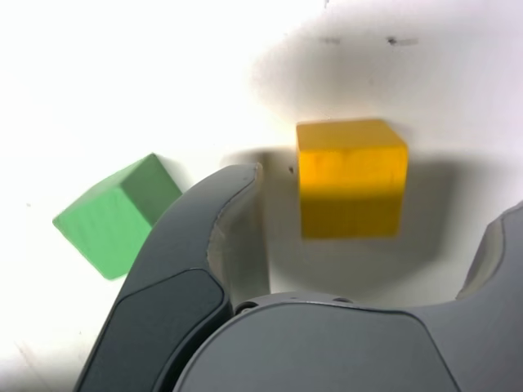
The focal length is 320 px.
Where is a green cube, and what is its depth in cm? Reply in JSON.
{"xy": [118, 214], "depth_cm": 13.4}
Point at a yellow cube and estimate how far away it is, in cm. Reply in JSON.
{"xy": [351, 177], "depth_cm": 12.0}
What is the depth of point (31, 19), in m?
0.138
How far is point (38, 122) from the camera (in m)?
0.160
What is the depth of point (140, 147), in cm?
16.3
